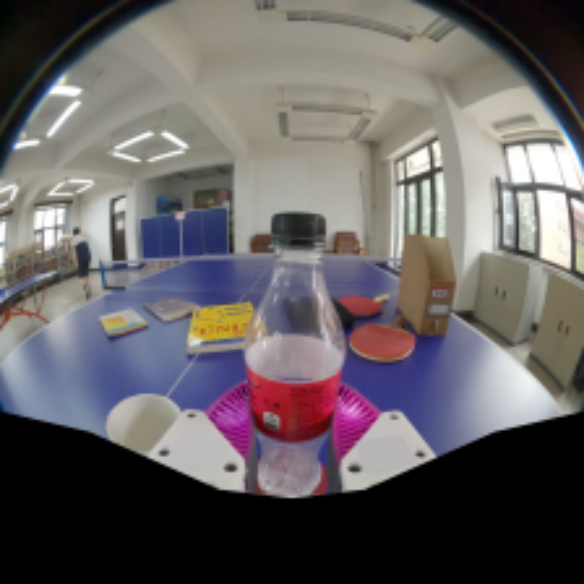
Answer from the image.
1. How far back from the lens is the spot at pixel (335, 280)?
About 1.127 metres.
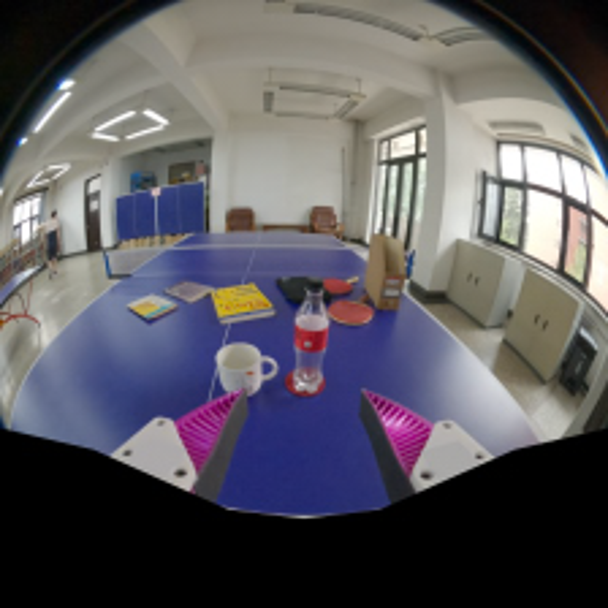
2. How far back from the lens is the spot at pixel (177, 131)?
About 4.459 metres.
